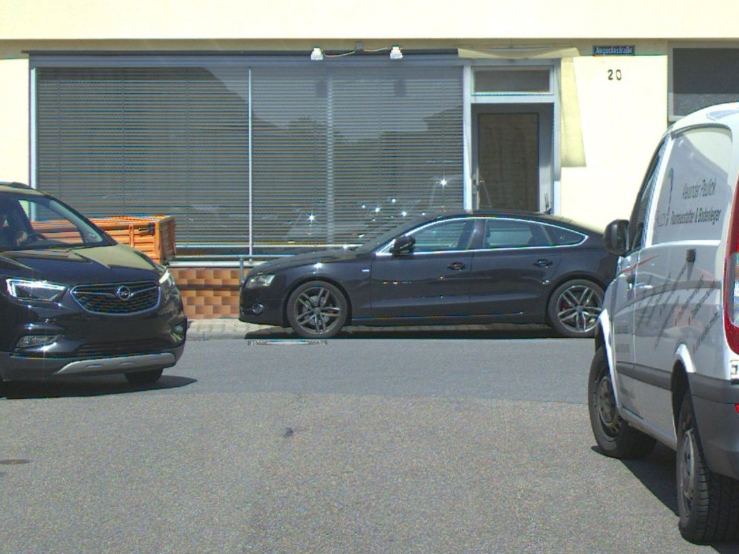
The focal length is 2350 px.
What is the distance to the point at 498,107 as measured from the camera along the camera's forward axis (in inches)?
1124

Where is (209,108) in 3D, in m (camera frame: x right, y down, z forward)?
(-2.18, -2.28, 31.98)

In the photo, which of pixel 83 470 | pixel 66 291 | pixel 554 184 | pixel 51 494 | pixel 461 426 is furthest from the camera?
pixel 554 184

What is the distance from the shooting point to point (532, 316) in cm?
2513

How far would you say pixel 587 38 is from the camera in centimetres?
2778

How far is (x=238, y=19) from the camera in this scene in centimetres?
2774

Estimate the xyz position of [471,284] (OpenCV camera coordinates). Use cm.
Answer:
(109, 8, 2509)

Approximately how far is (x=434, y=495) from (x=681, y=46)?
17.2 metres

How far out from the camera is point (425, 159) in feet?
105

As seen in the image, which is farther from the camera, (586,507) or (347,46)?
(347,46)

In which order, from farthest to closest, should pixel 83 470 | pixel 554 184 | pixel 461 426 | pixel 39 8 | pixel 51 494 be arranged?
pixel 554 184 > pixel 39 8 > pixel 461 426 > pixel 83 470 > pixel 51 494

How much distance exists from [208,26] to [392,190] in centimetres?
292

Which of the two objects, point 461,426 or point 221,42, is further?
point 221,42

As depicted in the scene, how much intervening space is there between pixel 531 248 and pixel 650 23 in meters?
4.07

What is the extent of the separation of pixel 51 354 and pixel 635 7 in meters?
12.2

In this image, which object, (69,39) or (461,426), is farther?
(69,39)

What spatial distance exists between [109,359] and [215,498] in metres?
6.24

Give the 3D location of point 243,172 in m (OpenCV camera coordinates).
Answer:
(-1.72, -1.42, 32.00)

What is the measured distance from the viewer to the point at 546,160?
32.0 meters

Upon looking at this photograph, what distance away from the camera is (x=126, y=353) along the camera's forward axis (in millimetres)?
17840

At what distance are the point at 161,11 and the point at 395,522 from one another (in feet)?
58.5

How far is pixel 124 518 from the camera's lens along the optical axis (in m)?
10.8

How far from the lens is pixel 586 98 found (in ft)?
91.6
